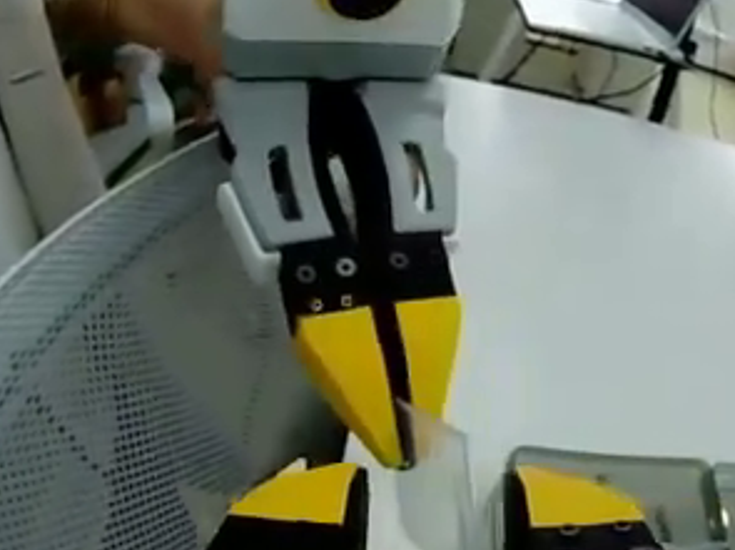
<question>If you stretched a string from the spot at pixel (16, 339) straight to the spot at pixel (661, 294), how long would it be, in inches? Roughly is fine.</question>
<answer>18 in</answer>
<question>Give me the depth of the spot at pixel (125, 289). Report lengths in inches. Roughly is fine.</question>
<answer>Depth: 8 in.</answer>
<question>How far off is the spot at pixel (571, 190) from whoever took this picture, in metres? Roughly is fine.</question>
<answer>0.52 m or so.</answer>
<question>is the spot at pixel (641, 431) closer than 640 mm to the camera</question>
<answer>Yes</answer>
